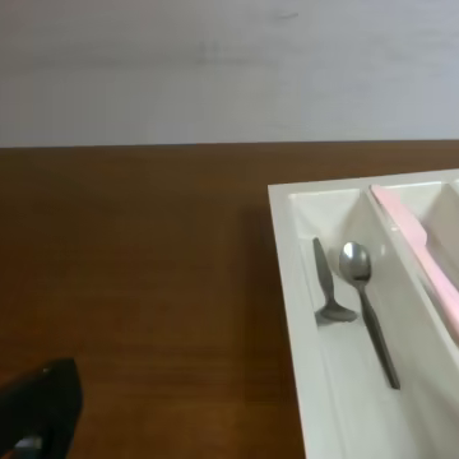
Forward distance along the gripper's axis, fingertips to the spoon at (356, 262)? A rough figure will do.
25 cm
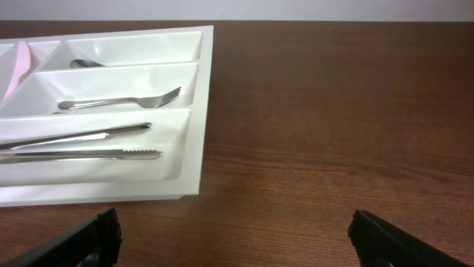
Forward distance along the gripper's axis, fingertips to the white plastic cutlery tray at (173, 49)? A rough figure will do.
39 cm
